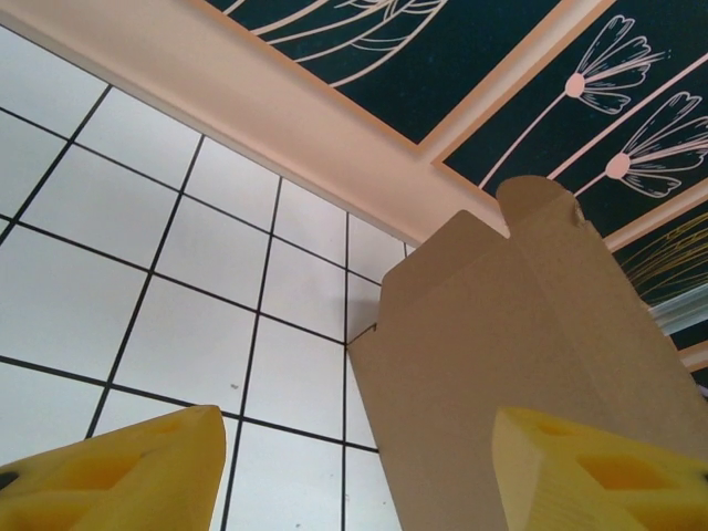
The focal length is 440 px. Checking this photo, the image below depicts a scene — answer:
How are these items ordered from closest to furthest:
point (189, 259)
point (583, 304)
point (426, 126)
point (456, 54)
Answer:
point (583, 304) < point (189, 259) < point (456, 54) < point (426, 126)

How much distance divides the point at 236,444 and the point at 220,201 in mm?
240

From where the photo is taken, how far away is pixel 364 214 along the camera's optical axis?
1.968ft

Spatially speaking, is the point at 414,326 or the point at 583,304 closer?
the point at 583,304

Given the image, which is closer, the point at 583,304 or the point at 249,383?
the point at 583,304

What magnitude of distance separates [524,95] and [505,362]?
1.108ft

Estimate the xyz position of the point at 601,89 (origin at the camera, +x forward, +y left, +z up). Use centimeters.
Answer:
(49.2, -28.3, 20.3)

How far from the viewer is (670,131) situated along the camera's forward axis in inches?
20.99

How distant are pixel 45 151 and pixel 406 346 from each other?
0.348m

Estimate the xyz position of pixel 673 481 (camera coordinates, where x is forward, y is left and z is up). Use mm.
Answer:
(63, -47, -31)

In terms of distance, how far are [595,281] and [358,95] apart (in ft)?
1.120

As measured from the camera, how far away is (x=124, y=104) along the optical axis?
17.41 inches

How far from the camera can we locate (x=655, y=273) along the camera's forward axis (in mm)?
745

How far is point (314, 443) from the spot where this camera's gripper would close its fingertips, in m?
0.303

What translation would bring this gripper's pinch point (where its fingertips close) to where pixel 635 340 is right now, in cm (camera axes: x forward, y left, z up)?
(15.5, -16.1, -0.7)

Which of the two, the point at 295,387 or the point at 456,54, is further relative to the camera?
the point at 456,54

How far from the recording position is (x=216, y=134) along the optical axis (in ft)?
1.647

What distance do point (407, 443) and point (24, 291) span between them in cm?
31.7

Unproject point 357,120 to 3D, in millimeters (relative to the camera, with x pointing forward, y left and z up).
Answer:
(521, -7, 176)

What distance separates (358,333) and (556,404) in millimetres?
233

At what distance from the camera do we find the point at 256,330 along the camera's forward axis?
397 mm

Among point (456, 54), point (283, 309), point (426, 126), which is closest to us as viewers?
point (283, 309)

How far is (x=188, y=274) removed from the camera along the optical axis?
15.12 inches

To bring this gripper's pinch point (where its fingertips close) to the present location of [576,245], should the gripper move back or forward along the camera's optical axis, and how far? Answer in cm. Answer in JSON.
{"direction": "forward", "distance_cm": 18.1}

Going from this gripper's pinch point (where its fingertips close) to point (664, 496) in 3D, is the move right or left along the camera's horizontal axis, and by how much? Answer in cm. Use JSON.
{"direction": "right", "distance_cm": 4.2}

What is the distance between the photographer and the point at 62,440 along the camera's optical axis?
0.879ft

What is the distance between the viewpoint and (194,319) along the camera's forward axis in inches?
14.38
